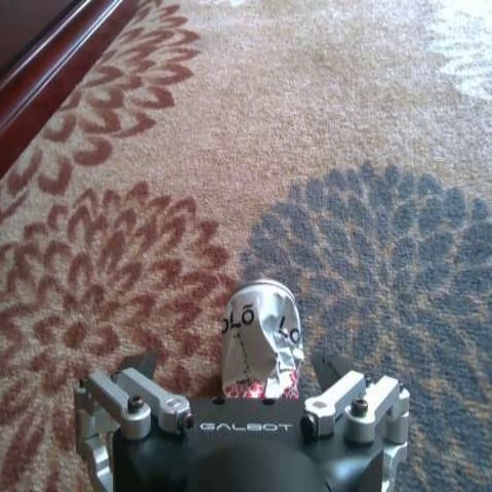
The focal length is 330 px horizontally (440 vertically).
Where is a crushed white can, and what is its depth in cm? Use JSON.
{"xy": [260, 343], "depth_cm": 20.7}
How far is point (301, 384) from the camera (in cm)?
23.8
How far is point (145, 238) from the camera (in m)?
0.341
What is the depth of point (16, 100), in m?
0.466
